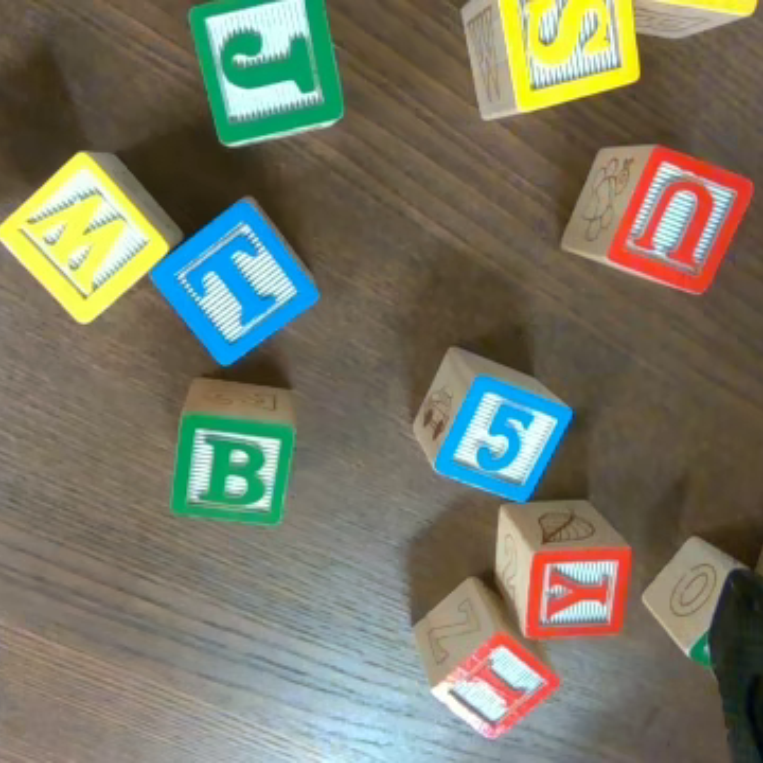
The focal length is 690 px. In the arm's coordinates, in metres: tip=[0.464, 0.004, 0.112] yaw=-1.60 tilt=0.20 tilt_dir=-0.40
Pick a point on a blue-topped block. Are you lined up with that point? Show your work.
Blue-topped block: at (234, 282)
Going straight down, the gripper lands at: (301, 401)
Gap right in the image ≈ -0.017 m
Gap up in the image ≈ 0.037 m
Image right, in the arm's axes = (cos(yaw), sin(yaw)) = (cos(-1.60), sin(-1.60)) = (-0.029, -1.000)
Image up, in the arm's axes = (-sin(yaw), cos(yaw)) = (1.000, -0.029)
Move = gap right * image right + gap up * image up = -0.017 * (-0.029, -1.000) + 0.037 * (1.000, -0.029) = (0.037, 0.016) m
New position = tip + move = (0.464, 0.004) + (0.037, 0.016) = (0.501, 0.020) m
Distance to move = sqrt(0.037^2 + 0.016^2) = 0.040 m
Lined up (within 0.02 m)? 0.040 >= 0.02, so no
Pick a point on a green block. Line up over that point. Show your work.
Green block: at (261, 39)
Going straight down, the gripper lands at: (301, 401)
Gap right in the image ≈ -0.010 m
Gap up in the image ≈ 0.091 m
Image right, in the arm's axes = (cos(yaw), sin(yaw)) = (cos(-1.60), sin(-1.60)) = (-0.029, -1.000)
Image up, in the arm's axes = (-sin(yaw), cos(yaw)) = (1.000, -0.029)
Move = gap right * image right + gap up * image up = -0.010 * (-0.029, -1.000) + 0.091 * (1.000, -0.029) = (0.091, 0.007) m
New position = tip + move = (0.464, 0.004) + (0.091, 0.007) = (0.555, 0.011) m
Distance to move = sqrt(0.091^2 + 0.007^2) = 0.091 m
Lined up to begin with (within 0.02 m)? 0.091 >= 0.02, so no
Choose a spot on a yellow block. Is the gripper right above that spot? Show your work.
Yellow block: at (79, 234)
Going straight down, the gripper lands at: (301, 401)
Gap right in the image ≈ -0.053 m
Gap up in the image ≈ 0.047 m
Image right, in the arm's axes = (cos(yaw), sin(yaw)) = (cos(-1.60), sin(-1.60)) = (-0.029, -1.000)
Image up, in the arm's axes = (-sin(yaw), cos(yaw)) = (1.000, -0.029)
Move = gap right * image right + gap up * image up = -0.053 * (-0.029, -1.000) + 0.047 * (1.000, -0.029) = (0.049, 0.052) m
New position = tip + move = (0.464, 0.004) + (0.049, 0.052) = (0.513, 0.056) m
Distance to move = sqrt(0.049^2 + 0.052^2) = 0.071 m
Lined up (within 0.02 m)? 0.071 >= 0.02, so no
